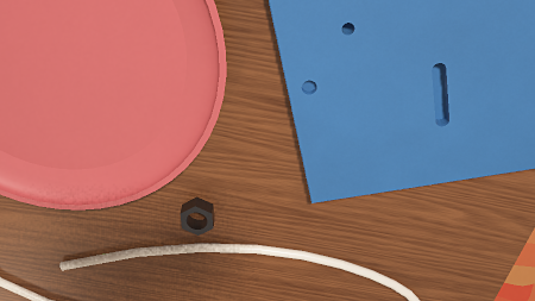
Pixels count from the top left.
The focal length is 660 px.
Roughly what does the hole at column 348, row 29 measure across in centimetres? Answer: 0.5 cm
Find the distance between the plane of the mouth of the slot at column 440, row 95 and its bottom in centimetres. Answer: 0.7 cm
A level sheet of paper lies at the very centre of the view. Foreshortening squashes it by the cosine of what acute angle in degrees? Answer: 31°
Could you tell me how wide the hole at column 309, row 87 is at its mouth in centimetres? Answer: 0.7 cm
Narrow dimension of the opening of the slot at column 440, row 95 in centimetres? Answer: 0.6 cm
